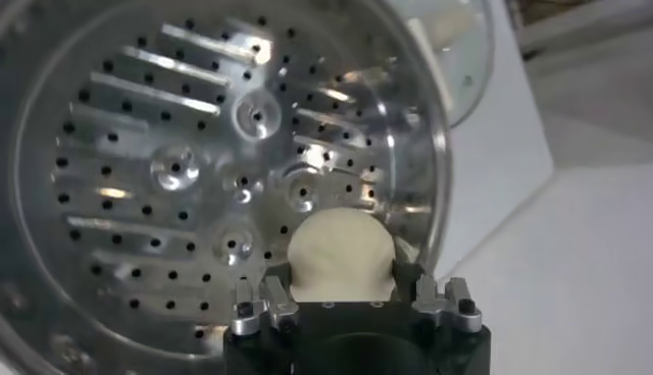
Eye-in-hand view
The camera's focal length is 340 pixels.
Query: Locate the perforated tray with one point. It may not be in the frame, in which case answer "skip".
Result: column 195, row 153
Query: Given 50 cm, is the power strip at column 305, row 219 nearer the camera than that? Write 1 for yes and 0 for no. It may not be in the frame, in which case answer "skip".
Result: skip
